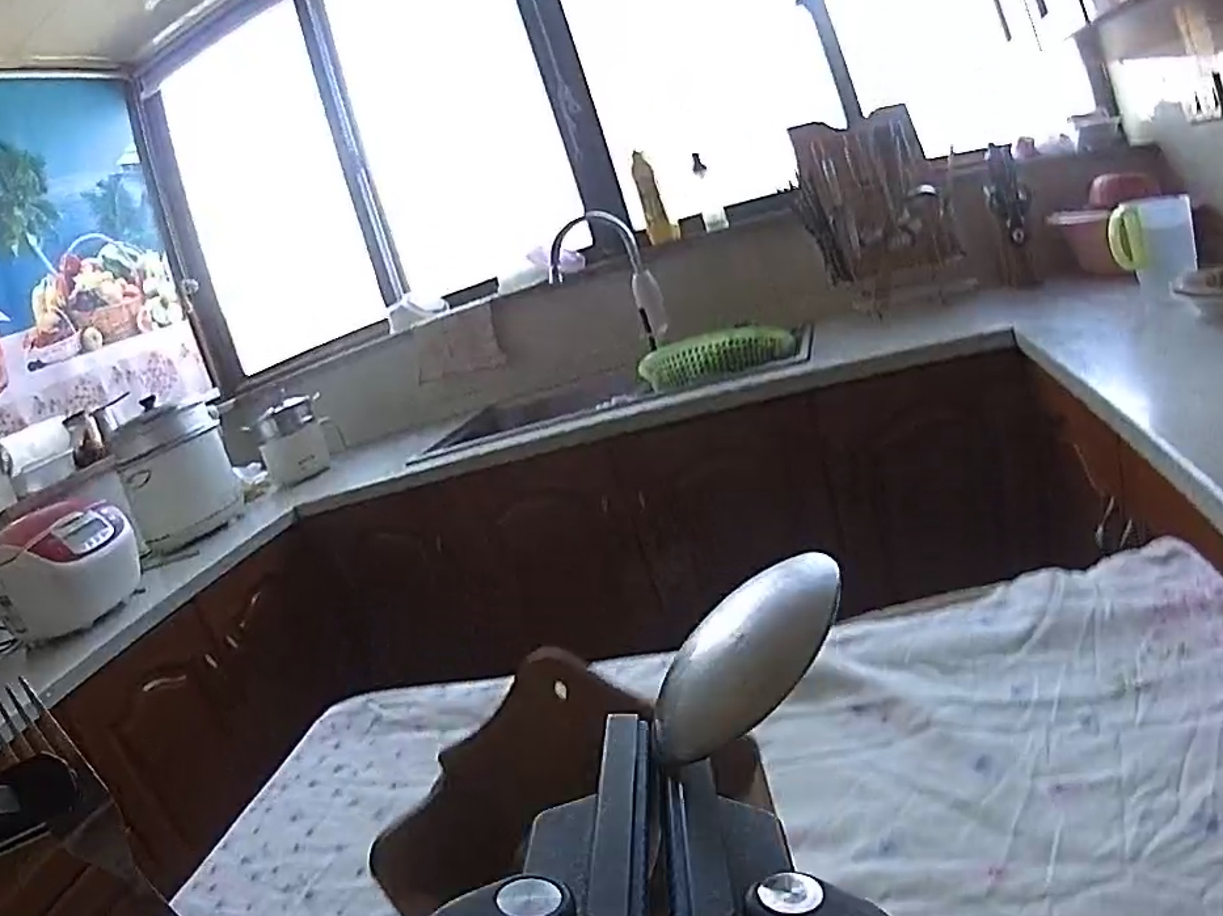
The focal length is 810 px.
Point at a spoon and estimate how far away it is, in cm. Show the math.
Position in the image: (746, 655)
Endpoints: (655, 755), (834, 560)
Apparent span = sqrt((834 - 655)**2 + (755 - 560)**2) = 265 px
Physical span ~ 3.7 cm
Distance = focal length * physical span / apparent span = 810 * 3.7 / 265 = 11.3 cm
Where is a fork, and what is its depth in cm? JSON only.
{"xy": [105, 844], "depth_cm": 17.4}
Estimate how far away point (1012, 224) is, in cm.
139.7
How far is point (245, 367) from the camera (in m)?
2.311
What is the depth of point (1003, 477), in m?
1.236
